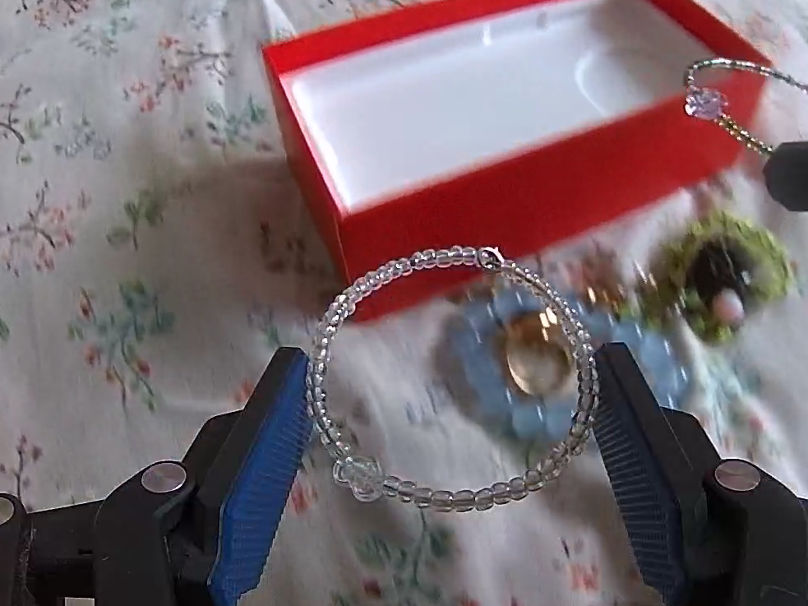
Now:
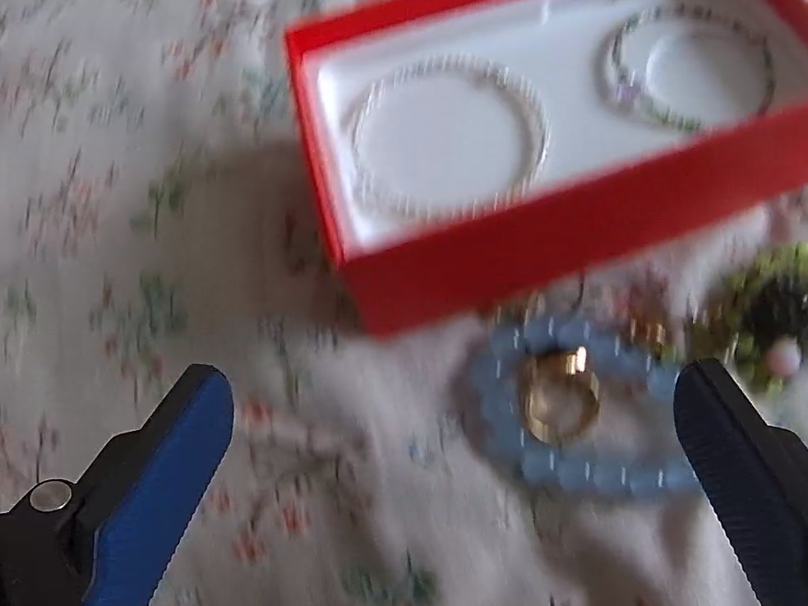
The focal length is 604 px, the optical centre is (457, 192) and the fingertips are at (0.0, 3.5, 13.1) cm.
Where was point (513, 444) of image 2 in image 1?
[501, 403]
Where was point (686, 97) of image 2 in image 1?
[612, 96]
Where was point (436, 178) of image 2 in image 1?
[406, 164]
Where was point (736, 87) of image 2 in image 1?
[653, 86]
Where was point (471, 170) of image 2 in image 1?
[437, 158]
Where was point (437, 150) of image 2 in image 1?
[405, 144]
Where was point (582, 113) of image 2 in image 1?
[526, 112]
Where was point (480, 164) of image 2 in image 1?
[444, 153]
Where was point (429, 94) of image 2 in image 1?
[393, 103]
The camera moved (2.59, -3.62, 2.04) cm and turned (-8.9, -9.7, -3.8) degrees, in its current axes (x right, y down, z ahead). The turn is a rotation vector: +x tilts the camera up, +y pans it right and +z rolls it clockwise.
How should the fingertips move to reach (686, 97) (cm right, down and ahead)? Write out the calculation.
Match in image 1: (612, 96)
Lens distortion: small
Without the rotation = (612, 96) rotated by (8.9, 9.7, 3.8) degrees = (746, 2)
Parallax in y = 2 - 97 = -95 px
Pixels from centre = 2 - 192 = -190 px
Depth = (focal length * move down - pixels from centre * move ahead) / parallax = (604 * (-3.62) - (-190) * 2.04) / (-95) = (-2186.48 - (-387.6)) / (-95) = -1798.88 / (-95) = 18.9 cm
Right of the camera ≈ 7.6 cm
Down from the camera ≈ -3.1 cm
Offset = (right, down, depth) - fingertips = (7.6, -3.1, 18.9) - (0.0, 3.5, 13.1) = (7.6, -6.6, 5.8) cm
Between the fingers? no
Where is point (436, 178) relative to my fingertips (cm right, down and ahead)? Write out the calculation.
Match in image 1: (406, 164)
Lens distortion: small
Without the rotation = (406, 164) rotated by (8.9, 9.7, 3.8) degrees = (514, 68)
Parallax in y = 68 - 178 = -110 px
Pixels from centre = 68 - 192 = -124 px
Depth = (focal length * move down - pixels from centre * move ahead) / parallax = (604 * (-3.62) - (-124) * 2.04) / (-110) = (-2186.48 - (-252.96)) / (-110) = -1933.52 / (-110) = 17.6 cm
Right of the camera = (x - centre x) * depth / focal length = (436 - 457) * 17.6 / 604 = -0.6 cm
Down from the camera = (y - centre y) * depth / focal length = (178 - 192) * 17.6 / 604 = -0.4 cm
Offset = (right, down, depth) - fingertips = (-0.6, -0.4, 17.6) - (0.0, 3.5, 13.1) = (-0.6, -3.9, 4.5) cm
Between the fingers? no
